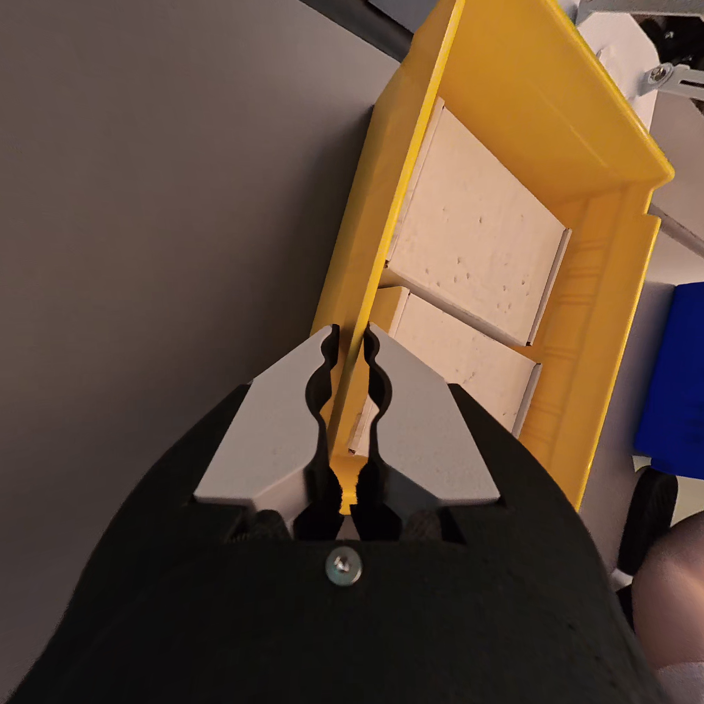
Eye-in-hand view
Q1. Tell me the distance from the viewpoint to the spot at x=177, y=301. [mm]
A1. Close to 183 millimeters.

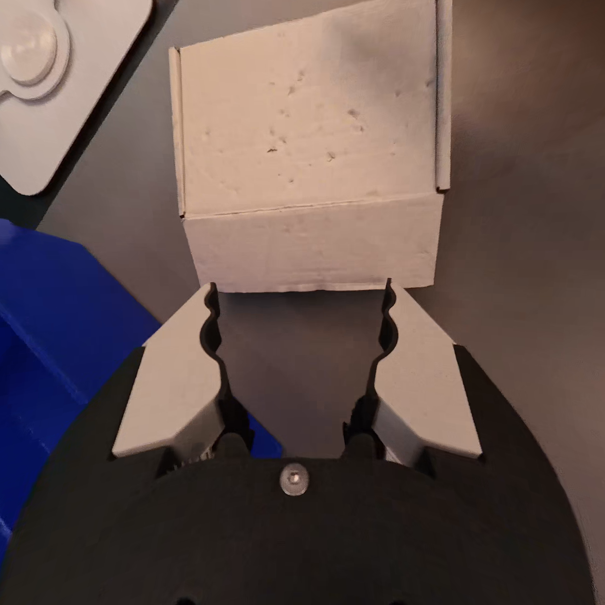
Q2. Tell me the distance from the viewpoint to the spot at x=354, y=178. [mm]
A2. Close to 134 millimeters.

